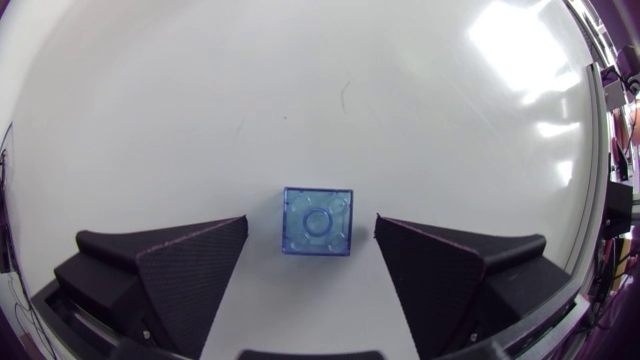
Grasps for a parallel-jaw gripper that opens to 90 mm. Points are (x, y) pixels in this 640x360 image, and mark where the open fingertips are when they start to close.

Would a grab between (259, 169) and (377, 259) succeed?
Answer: Yes

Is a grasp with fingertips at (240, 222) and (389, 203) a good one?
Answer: Yes

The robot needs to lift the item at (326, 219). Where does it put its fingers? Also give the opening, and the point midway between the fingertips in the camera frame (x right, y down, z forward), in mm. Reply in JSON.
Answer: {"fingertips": [[262, 218], [367, 220]], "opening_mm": 55, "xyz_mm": [2, 29, 114]}

